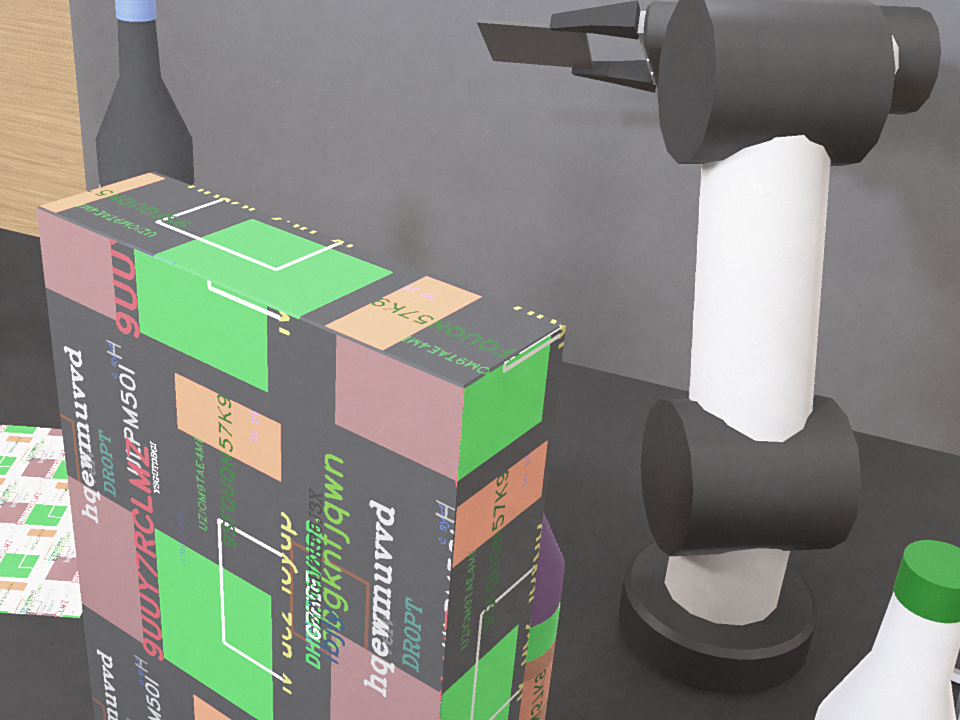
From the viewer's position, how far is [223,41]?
4.766ft

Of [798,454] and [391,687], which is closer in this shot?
[391,687]

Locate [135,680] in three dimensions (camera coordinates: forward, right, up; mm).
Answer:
(552, -161, -149)

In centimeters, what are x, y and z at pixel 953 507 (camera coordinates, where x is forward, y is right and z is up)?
(91.0, 36.4, -11.3)

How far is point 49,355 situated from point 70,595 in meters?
0.326

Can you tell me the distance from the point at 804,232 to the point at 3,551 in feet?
1.796

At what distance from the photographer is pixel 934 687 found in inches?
18.53

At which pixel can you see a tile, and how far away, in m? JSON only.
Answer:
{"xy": [535, 44], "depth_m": 1.120}

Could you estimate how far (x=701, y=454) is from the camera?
658 mm

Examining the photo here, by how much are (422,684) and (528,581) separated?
5.7 cm

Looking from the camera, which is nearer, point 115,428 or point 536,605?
point 115,428

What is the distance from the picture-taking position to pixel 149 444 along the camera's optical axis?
0.474 metres

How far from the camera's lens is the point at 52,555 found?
2.570 ft

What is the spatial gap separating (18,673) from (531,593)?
0.380 meters

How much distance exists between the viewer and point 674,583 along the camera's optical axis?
732 mm

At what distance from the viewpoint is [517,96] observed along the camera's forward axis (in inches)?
53.12

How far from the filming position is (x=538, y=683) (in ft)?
1.996
